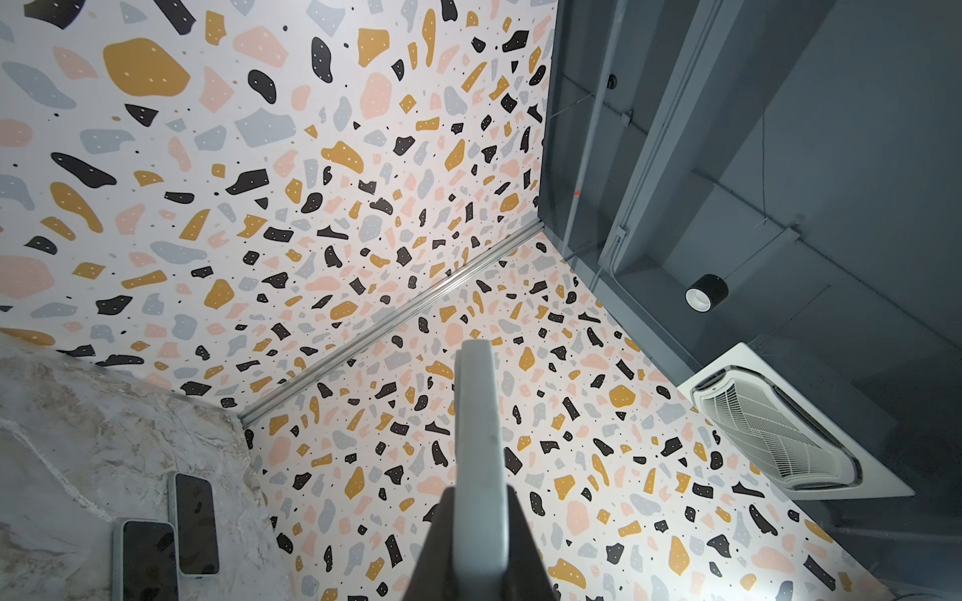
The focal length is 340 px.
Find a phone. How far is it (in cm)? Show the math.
Location: (188, 489)
Endpoints: (173, 525), (215, 521)
Span in the image = sqrt((215 - 173)**2 + (525 - 521)**2) = 42 px
Real span ~ 6.1 cm
Depth = focal length * real span / span in the image = 340 * 6.1 / 42 = 49.4 cm
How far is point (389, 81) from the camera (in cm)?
52.4
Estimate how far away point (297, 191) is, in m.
0.55
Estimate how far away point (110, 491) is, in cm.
43.3
